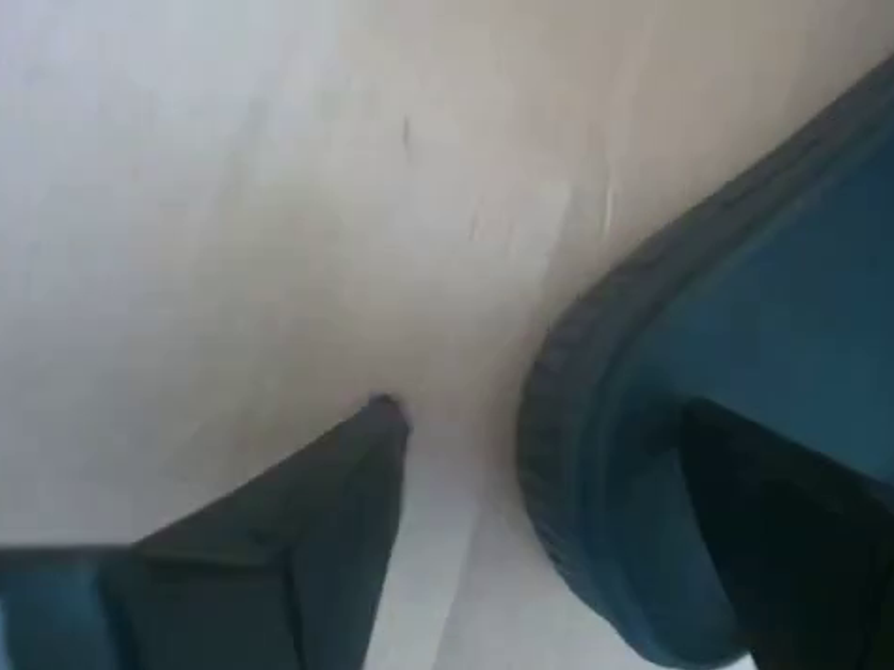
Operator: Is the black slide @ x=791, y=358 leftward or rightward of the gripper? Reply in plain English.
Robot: The black slide @ x=791, y=358 is positioned to the gripper's right.
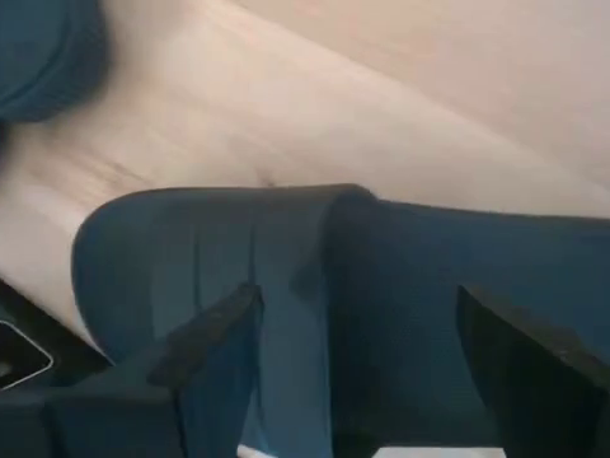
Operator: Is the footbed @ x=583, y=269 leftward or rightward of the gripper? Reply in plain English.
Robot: The footbed @ x=583, y=269 is positioned to the gripper's right.
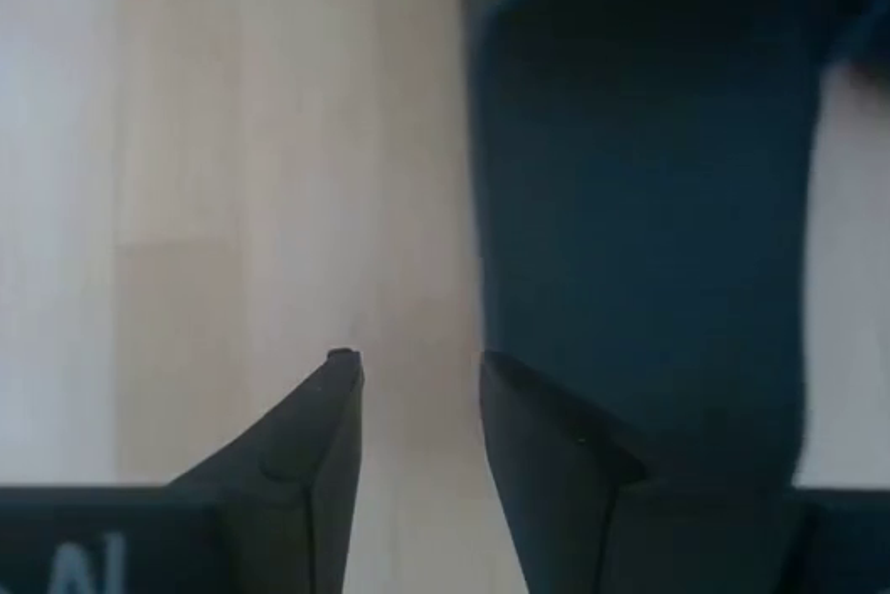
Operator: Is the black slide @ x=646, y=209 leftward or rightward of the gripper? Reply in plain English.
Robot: The black slide @ x=646, y=209 is positioned to the gripper's right.
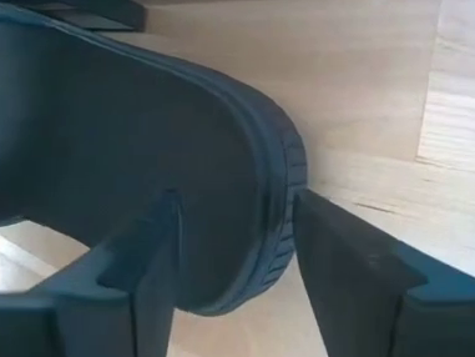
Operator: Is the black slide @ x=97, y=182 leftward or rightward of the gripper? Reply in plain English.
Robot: The black slide @ x=97, y=182 is positioned to the gripper's left.
